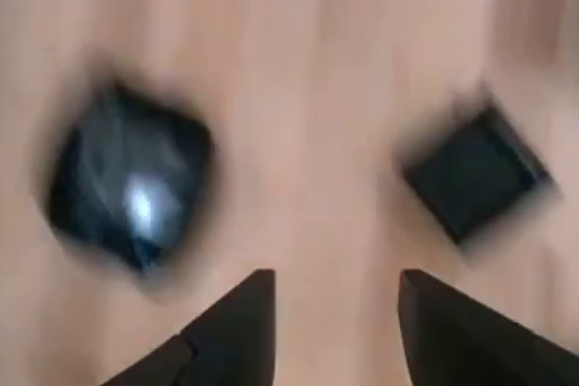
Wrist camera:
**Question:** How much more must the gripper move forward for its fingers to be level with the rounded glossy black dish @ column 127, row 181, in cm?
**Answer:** 14.2 cm

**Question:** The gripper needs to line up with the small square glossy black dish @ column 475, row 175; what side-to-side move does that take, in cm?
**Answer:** right by 8.3 cm

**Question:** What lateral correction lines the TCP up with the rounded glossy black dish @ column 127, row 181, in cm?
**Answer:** left by 9.1 cm

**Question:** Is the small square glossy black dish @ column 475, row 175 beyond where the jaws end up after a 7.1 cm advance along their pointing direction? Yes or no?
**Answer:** yes

